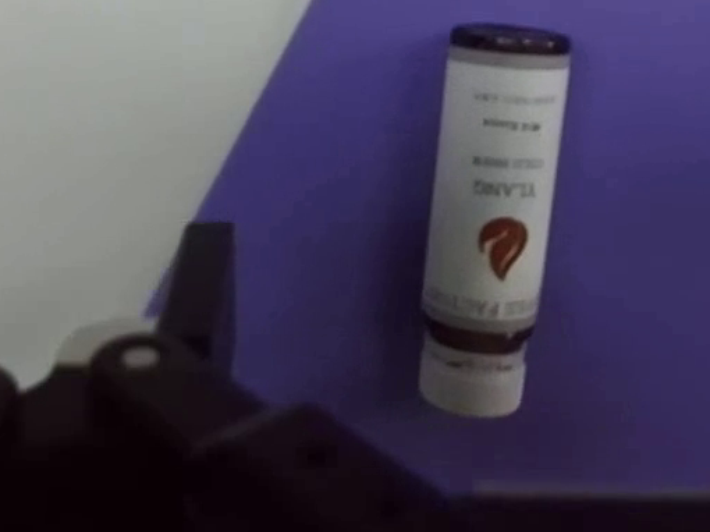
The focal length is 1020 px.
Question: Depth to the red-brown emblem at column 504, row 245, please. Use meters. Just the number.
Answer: 0.198

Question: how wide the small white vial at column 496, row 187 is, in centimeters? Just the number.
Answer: 2.4

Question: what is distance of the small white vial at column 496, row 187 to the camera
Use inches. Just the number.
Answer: 7.7

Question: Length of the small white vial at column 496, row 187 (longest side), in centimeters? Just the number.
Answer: 8.0

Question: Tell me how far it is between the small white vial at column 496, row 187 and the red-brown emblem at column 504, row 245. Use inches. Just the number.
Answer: 0.5

